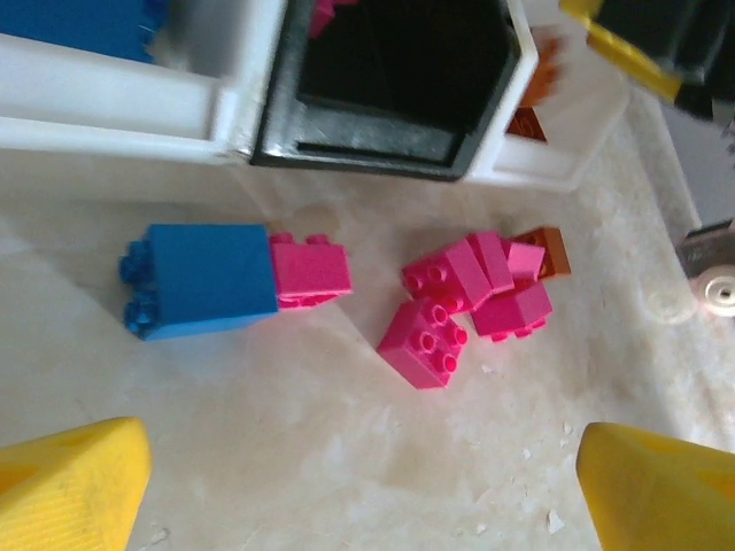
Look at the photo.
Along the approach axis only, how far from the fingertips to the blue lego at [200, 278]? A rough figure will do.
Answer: 56 mm
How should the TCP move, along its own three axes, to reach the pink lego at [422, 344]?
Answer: 26 mm to the right, then 41 mm down, then 97 mm forward
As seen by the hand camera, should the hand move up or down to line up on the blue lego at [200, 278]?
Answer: up
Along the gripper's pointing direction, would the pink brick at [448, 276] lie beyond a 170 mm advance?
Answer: no
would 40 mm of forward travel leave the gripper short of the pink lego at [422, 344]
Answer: yes
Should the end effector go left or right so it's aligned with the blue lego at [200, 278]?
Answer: left
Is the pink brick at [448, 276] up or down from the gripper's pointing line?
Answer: down
